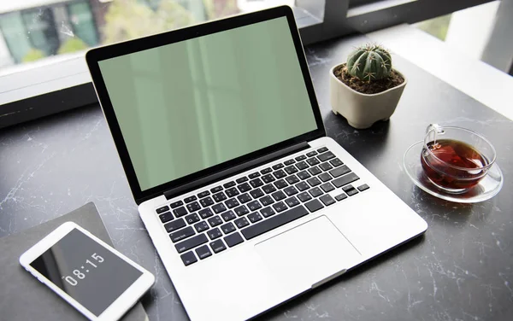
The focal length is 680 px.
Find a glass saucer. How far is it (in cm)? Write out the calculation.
Position in the image: (465, 197)
Edges: (403, 165), (498, 192)
Size in pixels = sqrt((498 - 403)^2 + (192 - 165)^2) = 99 px
Actual size ≈ 13.7 cm
Distance = focal length * actual size / size in pixels = 680 * 13.7 / 99 = 94.1 cm
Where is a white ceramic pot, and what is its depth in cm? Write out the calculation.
Position in the image: (363, 102)
Edges: (331, 99), (396, 105)
Size in pixels = sqrt((396 - 331)^2 + (105 - 99)^2) = 65 px
Actual size ≈ 9.8 cm
Distance = focal length * actual size / size in pixels = 680 * 9.8 / 65 = 102.5 cm
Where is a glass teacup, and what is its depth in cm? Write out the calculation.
Position in the image: (456, 158)
Edges: (422, 148), (489, 167)
Size in pixels = sqrt((489 - 422)^2 + (167 - 148)^2) = 70 px
Actual size ≈ 9.6 cm
Distance = focal length * actual size / size in pixels = 680 * 9.6 / 70 = 93.3 cm
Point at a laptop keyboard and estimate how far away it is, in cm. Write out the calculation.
Position in the image: (256, 203)
Edges: (169, 236), (349, 169)
Size in pixels = sqrt((349 - 169)^2 + (236 - 169)^2) = 192 px
Actual size ≈ 25.0 cm
Distance = focal length * actual size / size in pixels = 680 * 25.0 / 192 = 88.5 cm
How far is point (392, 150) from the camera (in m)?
1.006
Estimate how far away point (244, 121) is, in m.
0.934
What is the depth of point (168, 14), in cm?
119.0
